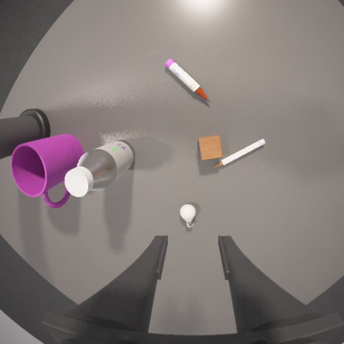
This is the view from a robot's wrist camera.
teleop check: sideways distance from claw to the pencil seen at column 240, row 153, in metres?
Just about 0.076 metres right.
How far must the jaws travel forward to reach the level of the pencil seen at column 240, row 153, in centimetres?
About 22.2 centimetres.
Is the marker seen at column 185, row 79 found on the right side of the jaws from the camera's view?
nope
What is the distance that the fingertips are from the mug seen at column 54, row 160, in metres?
0.243 metres away.
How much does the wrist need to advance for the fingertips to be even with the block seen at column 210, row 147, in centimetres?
The block seen at column 210, row 147: 19.9 centimetres.
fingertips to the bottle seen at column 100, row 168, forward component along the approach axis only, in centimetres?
Still 11.0 centimetres.
